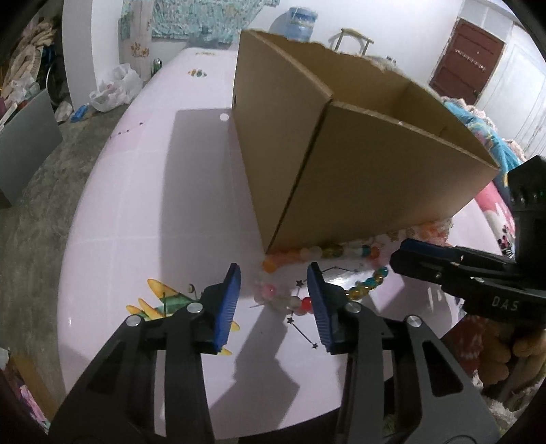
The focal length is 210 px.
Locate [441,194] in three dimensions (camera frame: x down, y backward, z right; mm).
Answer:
(-20, -135, 138)

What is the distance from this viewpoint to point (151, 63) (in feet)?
3.85

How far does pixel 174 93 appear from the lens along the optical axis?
254mm

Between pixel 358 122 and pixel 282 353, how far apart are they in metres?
0.13

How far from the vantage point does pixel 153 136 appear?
0.627 ft

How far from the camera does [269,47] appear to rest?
0.323ft

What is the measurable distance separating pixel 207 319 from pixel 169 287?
0.06 metres

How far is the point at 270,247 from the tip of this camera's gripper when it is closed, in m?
0.02

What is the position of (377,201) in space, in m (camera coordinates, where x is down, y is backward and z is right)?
(-0.011, -0.116, 0.061)

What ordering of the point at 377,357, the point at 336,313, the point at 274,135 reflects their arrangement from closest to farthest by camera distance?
the point at 377,357
the point at 336,313
the point at 274,135

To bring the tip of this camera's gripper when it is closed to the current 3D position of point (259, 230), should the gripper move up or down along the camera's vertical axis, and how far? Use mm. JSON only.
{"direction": "up", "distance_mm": 26}

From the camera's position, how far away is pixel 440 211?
0.593 ft

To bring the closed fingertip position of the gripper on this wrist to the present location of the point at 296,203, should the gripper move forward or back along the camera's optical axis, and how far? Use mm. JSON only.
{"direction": "back", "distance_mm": 30}

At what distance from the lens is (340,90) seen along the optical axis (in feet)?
0.88

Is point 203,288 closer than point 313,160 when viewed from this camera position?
No

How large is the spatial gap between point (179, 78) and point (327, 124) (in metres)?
0.37

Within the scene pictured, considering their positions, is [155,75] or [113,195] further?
[155,75]

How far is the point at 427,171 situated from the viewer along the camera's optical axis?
0.10m

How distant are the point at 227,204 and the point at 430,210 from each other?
0.19 m

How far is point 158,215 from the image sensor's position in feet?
0.48

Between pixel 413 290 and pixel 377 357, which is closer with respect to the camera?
pixel 377 357

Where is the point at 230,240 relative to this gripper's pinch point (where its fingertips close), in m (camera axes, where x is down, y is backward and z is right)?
(-0.019, -0.018, -0.032)

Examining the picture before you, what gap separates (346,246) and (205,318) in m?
0.13

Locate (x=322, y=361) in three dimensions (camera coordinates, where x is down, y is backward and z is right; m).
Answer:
(0.094, -0.114, 0.031)

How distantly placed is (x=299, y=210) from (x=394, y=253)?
0.261 feet

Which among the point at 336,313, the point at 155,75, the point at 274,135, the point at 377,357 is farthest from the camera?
the point at 155,75

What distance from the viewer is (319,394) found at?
9.9cm
